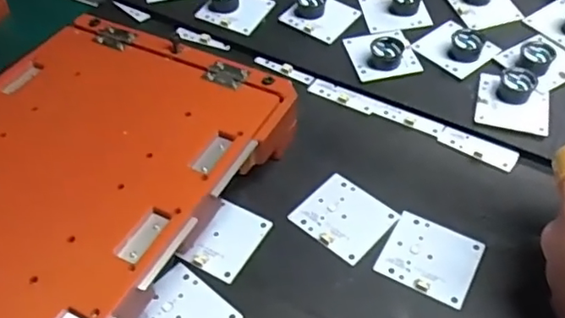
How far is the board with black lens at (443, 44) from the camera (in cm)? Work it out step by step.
Endpoints: (411, 45), (501, 50)
True span ≈ 6.3 cm
Span in the image = √((501 - 411)² + (50 - 45)²) = 90 px
Focal length ≈ 570 px
Distance from the camera = focal length × true span / span in the image = 570 × 6.3 / 90 = 39.9 cm
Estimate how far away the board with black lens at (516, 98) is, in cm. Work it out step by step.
Endpoints: (475, 102), (549, 102)
True span ≈ 4.7 cm
Span in the image = 549 - 475 = 74 px
Distance from the camera = focal length × true span / span in the image = 570 × 4.7 / 74 = 36.2 cm
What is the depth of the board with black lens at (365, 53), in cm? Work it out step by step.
Endpoints: (342, 40), (423, 70)
True span ≈ 6.0 cm
Span in the image = √((423 - 342)² + (70 - 40)²) = 86 px
Distance from the camera = focal length × true span / span in the image = 570 × 6.0 / 86 = 39.8 cm
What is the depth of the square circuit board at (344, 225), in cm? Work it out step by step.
Endpoints: (311, 193), (377, 241)
True span ≈ 4.6 cm
Span in the image = √((377 - 311)² + (241 - 193)²) = 82 px
Distance from the camera = focal length × true span / span in the image = 570 × 4.6 / 82 = 32.0 cm
